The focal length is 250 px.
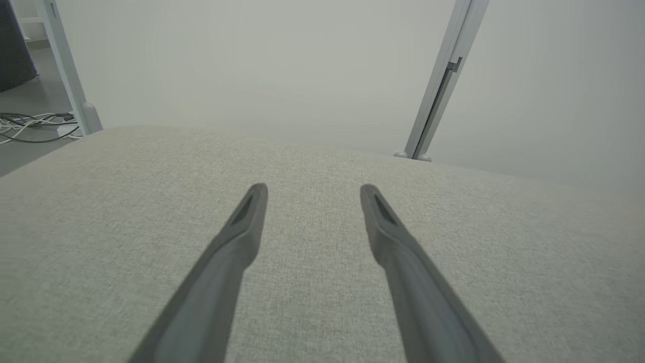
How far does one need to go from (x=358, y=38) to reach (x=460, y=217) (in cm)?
47.1

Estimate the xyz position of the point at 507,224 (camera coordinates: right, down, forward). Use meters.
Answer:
(0.213, 0.060, 0.280)

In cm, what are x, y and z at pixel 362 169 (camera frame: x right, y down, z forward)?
(5.6, -0.5, 35.6)

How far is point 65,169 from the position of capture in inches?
11.19

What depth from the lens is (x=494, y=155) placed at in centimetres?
69.3

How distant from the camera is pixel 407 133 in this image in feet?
2.25

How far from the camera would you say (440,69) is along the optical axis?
592 mm

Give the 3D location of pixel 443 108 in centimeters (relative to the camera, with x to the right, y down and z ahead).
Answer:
(31.3, -16.7, 64.2)

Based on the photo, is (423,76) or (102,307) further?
(423,76)

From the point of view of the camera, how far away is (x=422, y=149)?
0.71m

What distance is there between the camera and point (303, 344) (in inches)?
6.14

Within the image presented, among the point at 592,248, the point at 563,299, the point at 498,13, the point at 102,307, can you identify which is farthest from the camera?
the point at 498,13

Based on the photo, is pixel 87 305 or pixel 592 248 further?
pixel 592 248

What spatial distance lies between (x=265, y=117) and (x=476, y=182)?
540mm

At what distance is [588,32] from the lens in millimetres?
509

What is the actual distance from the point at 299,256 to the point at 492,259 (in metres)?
0.18

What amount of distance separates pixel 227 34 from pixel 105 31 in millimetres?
334

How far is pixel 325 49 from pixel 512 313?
58.9 centimetres

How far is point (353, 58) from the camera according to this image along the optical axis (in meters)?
0.59

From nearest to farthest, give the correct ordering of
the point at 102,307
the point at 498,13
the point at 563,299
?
1. the point at 102,307
2. the point at 563,299
3. the point at 498,13

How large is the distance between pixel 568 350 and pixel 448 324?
212 millimetres

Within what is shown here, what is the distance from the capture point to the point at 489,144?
2.229 feet
